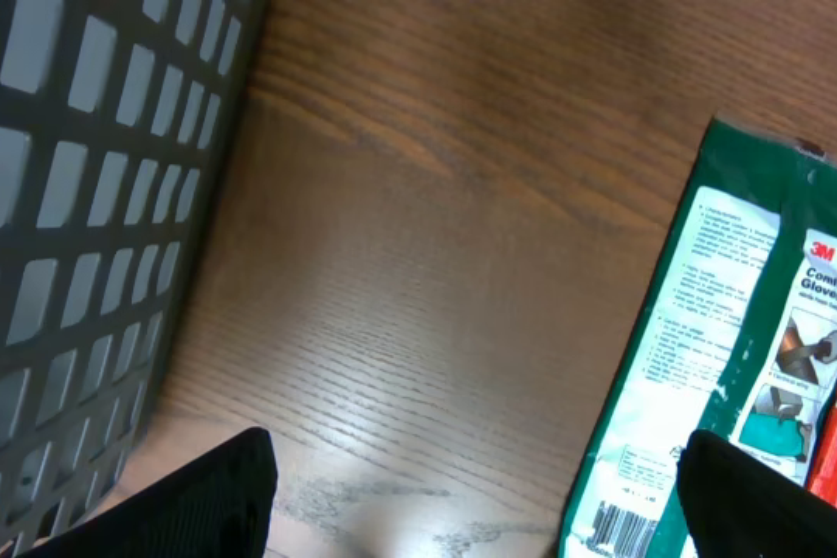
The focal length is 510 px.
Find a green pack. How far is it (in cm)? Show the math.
Position in the image: (785, 239)
Edges: (632, 332), (825, 404)
Size in the image = sqrt((825 - 632)^2 + (404 - 332)^2) = 206 px
Physical size: about 12.3 cm
Depth = focal length * physical size / size in the image = 510 * 12.3 / 206 = 30.5 cm
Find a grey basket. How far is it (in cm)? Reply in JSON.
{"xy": [109, 76], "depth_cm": 15.2}
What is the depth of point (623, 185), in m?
0.30
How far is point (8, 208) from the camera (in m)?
0.13
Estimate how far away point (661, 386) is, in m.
0.30
